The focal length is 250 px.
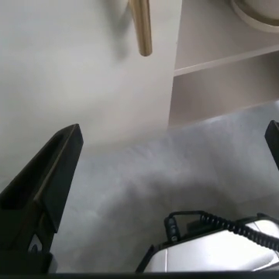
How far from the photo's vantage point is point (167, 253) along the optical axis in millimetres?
466

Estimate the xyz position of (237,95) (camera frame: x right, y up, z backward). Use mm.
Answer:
(261, 116, -658)

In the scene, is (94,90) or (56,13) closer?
(56,13)

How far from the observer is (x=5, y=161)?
19.99 inches

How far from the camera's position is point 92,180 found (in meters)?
0.738

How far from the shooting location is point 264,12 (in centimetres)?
35.4

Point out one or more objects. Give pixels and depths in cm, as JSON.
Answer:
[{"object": "floor", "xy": [142, 178], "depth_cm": 73.6}, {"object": "shelf", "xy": [258, 52], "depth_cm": 37.6}]

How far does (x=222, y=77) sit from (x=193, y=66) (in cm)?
33.1

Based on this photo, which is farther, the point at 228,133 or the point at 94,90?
the point at 228,133

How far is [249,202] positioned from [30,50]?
0.692 m

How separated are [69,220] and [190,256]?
38.8 cm

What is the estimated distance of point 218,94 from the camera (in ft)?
2.165

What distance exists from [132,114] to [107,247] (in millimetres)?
438

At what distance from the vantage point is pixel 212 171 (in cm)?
73.4

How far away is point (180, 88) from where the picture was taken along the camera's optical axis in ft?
2.179

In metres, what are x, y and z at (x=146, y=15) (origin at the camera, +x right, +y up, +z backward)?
(0.005, 0.086, -0.176)

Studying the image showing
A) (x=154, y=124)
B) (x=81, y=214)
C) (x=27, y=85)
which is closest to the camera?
(x=27, y=85)

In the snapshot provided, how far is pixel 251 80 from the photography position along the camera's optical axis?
0.661m
